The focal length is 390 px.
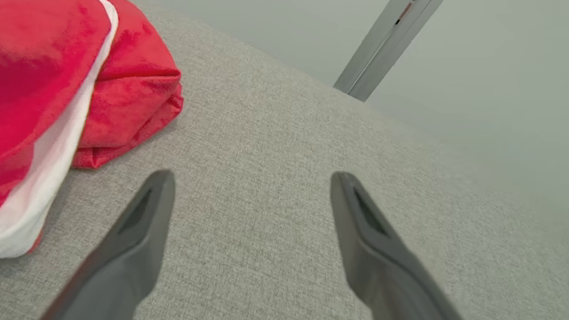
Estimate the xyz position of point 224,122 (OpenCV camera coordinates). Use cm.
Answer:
(-4.5, -2.8, 28.7)

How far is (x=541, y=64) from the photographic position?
720 mm

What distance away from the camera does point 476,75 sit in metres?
0.742

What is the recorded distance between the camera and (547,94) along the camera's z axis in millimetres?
749

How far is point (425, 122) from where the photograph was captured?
0.804 metres

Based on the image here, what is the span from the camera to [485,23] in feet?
2.262

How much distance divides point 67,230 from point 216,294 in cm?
7.9

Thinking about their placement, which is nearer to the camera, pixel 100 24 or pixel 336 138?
pixel 100 24

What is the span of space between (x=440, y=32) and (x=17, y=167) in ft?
2.322

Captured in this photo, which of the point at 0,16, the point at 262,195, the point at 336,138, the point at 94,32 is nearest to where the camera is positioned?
the point at 0,16

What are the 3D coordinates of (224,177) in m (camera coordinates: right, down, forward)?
(-0.038, 0.011, 0.246)

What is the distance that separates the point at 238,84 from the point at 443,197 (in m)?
0.205

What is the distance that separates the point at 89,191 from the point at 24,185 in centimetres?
4.2

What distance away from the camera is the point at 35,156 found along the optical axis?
0.160 meters

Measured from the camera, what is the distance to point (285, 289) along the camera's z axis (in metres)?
0.209

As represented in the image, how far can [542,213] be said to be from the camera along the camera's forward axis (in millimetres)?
456

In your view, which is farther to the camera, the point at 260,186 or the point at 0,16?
the point at 260,186

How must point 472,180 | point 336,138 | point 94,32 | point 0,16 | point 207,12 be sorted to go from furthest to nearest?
point 207,12
point 472,180
point 336,138
point 94,32
point 0,16

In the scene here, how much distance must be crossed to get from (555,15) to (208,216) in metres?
0.715

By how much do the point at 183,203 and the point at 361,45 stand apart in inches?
23.49

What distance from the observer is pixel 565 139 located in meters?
0.797

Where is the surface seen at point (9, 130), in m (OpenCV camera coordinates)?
(-0.121, -0.013, 0.158)

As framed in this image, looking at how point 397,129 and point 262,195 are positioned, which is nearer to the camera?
point 262,195
